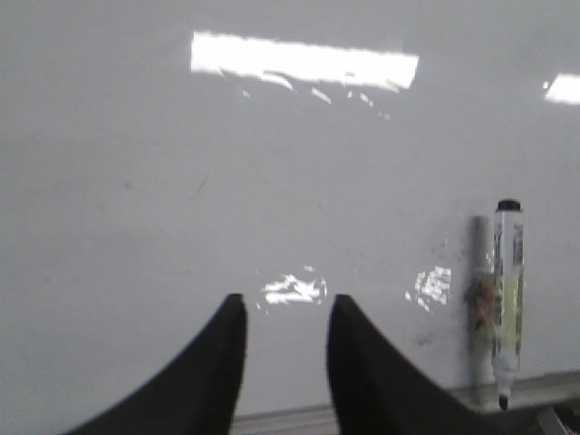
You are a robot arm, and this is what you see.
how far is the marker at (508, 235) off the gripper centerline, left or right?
14cm right.
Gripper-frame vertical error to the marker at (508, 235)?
5cm down.
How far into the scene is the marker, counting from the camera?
28cm.
